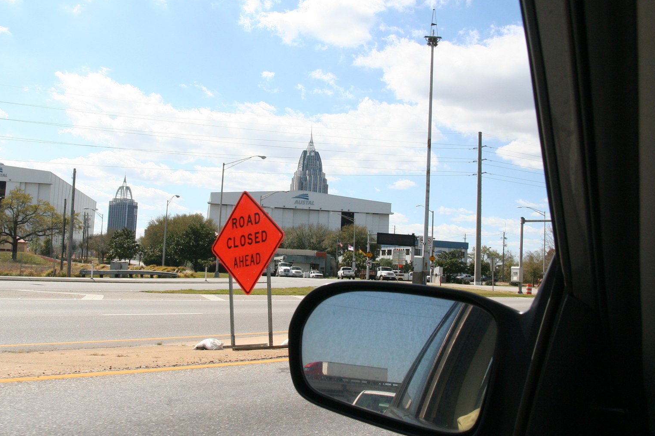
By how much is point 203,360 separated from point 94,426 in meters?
3.58

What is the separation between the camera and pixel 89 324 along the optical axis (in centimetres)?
1250

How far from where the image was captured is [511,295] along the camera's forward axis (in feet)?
8.50

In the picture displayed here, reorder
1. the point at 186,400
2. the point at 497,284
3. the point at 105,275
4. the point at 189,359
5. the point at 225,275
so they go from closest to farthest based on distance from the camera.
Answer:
the point at 497,284 < the point at 186,400 < the point at 189,359 < the point at 105,275 < the point at 225,275

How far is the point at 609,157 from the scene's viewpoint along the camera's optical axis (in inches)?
60.4

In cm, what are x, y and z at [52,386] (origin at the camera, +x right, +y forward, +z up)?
(-284, 594, -174)

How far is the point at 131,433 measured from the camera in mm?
4495

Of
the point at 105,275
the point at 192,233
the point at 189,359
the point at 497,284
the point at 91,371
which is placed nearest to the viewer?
the point at 497,284

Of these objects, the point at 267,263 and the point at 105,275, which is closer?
the point at 267,263

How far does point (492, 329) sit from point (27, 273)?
4649cm

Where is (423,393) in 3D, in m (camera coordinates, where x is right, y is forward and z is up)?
(0.30, 1.89, -0.55)

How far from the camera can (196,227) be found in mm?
75273

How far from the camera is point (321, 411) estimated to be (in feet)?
18.0

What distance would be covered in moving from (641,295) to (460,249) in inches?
244

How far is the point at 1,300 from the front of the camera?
16.0m

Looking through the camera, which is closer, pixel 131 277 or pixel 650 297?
pixel 650 297

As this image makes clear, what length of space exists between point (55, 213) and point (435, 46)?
6579 cm

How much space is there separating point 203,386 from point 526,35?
564 cm

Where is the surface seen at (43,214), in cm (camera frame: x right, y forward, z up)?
(-3652, 7306, 38)

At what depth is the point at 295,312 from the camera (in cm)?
226

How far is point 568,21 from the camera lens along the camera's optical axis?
145 cm

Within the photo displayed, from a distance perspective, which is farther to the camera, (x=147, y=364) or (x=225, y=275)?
(x=225, y=275)

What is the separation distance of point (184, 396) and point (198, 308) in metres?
12.0
